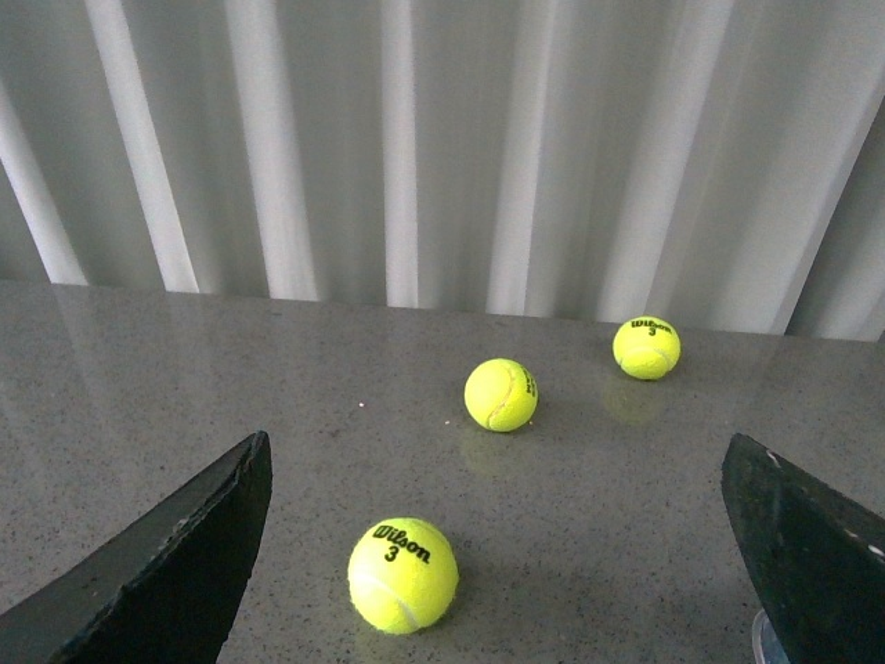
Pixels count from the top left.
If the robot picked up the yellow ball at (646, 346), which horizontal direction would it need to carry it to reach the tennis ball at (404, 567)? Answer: left
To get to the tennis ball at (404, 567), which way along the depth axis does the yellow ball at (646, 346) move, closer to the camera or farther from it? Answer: closer
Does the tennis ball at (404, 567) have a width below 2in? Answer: no
